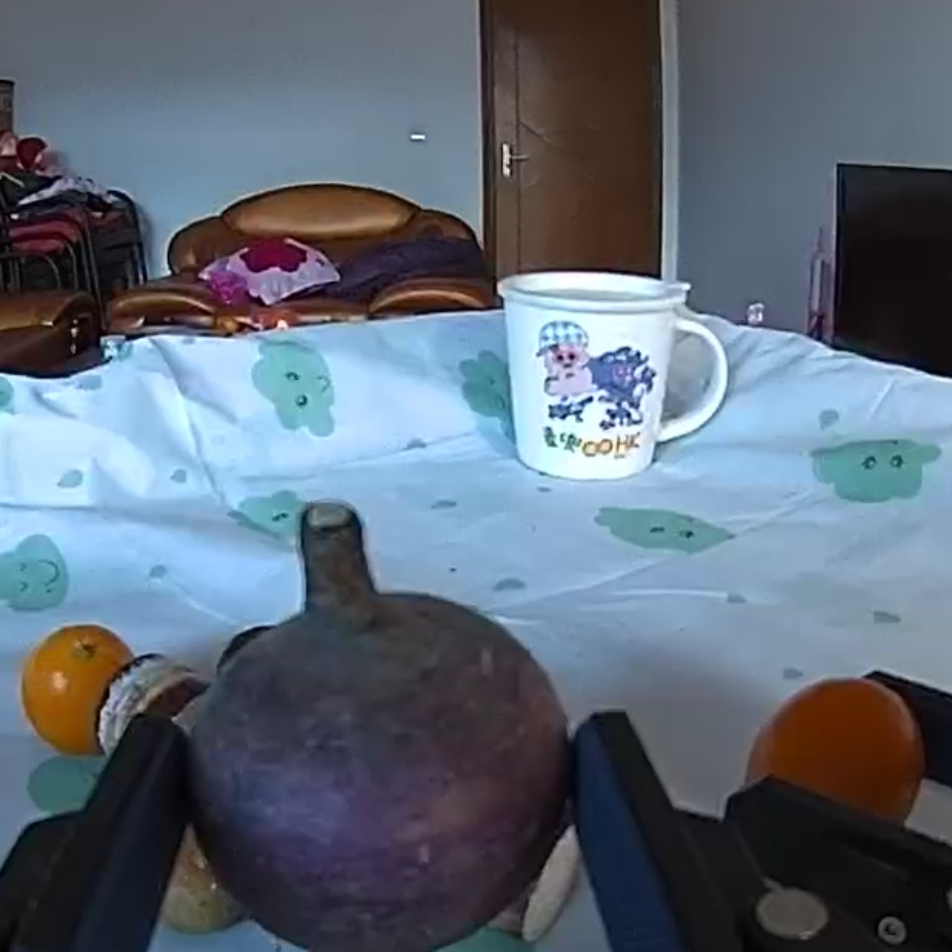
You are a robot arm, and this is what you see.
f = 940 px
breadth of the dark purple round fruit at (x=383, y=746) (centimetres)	4.5
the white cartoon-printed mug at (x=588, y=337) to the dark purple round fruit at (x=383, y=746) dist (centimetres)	37.8
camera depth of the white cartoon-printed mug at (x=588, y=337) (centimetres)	44.7
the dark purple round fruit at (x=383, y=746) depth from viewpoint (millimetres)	99
